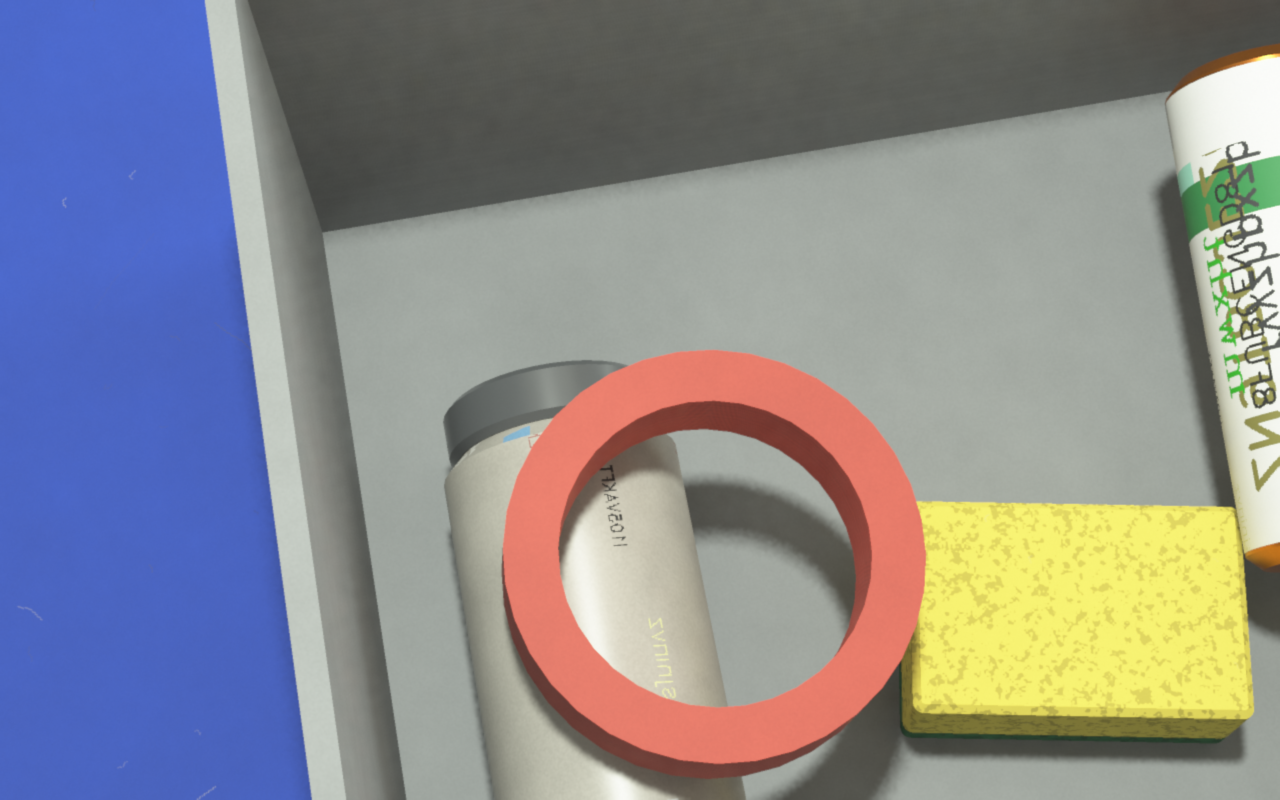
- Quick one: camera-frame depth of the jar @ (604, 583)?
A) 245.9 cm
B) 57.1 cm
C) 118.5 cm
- B
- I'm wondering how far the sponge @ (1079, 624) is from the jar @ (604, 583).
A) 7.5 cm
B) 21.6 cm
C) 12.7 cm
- C
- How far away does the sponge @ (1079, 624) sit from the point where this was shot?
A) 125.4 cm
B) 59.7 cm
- B
